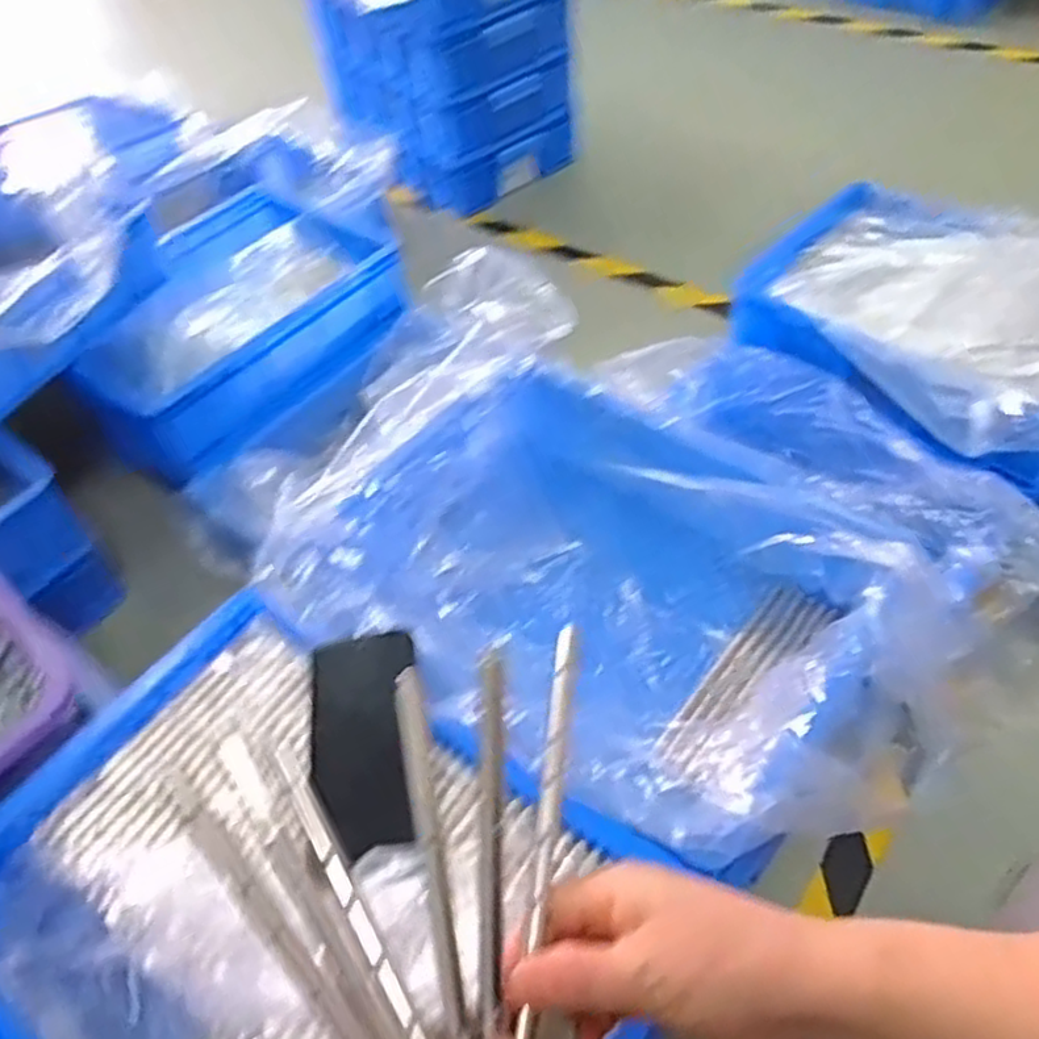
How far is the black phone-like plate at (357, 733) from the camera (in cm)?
58.0
